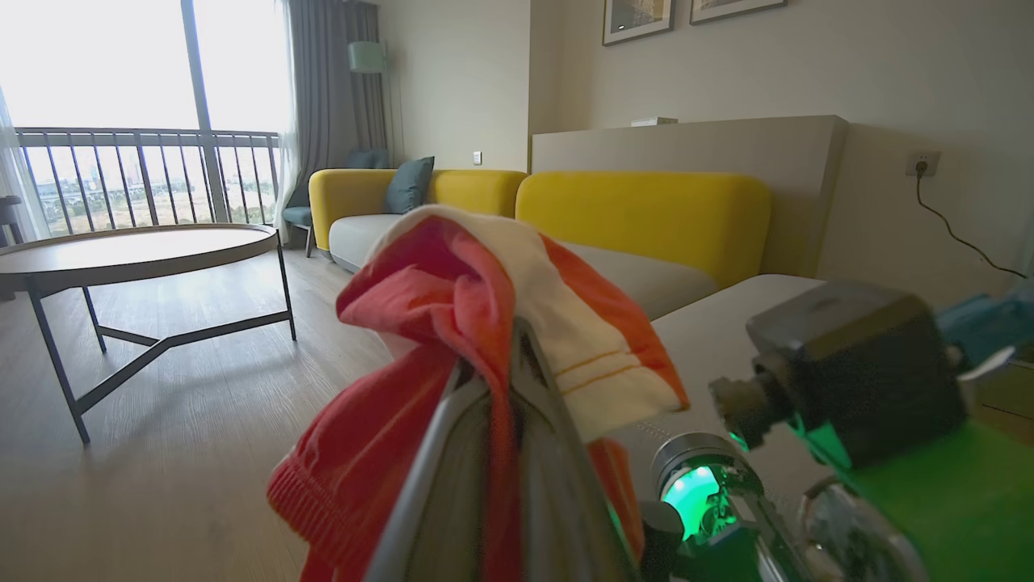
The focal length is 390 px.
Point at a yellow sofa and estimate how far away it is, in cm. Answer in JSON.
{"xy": [646, 210], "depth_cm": 148.6}
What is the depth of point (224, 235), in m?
1.267
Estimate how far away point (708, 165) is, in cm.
158.6
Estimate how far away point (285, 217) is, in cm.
304.0
